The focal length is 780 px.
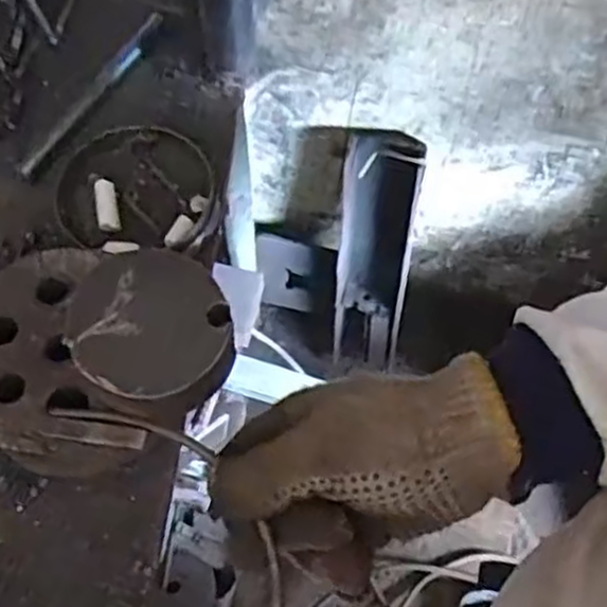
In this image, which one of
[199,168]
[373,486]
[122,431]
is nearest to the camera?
[373,486]

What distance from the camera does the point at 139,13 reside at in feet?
1.721

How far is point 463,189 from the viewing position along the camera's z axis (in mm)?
1138

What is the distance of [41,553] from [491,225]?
37.79 inches

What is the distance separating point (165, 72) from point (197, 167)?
0.077m

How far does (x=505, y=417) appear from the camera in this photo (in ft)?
1.061

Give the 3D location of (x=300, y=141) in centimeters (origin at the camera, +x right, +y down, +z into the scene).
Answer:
(-0.5, -21.9, 108.3)

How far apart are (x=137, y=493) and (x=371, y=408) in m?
0.135

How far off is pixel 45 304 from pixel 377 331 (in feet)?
3.058

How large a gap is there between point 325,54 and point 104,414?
0.694 meters

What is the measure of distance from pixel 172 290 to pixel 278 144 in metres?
0.775

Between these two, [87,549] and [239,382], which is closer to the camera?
[87,549]

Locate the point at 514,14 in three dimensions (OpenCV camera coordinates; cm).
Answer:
(22.1, -30.3, 86.0)

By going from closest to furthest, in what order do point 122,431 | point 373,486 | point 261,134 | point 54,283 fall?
point 373,486 < point 122,431 < point 54,283 < point 261,134

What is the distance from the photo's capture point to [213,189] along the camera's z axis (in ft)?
1.516

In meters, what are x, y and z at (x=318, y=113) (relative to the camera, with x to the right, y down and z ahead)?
(0.018, -0.244, 1.035)

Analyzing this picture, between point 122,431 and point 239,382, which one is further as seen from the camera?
point 239,382

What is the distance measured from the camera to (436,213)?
119.8 centimetres

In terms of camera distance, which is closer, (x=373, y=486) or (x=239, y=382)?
(x=373, y=486)

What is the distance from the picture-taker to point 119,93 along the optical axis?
48.8 centimetres

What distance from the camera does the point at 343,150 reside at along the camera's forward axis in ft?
3.423

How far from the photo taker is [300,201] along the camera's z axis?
1.202 meters

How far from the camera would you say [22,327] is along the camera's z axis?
376mm
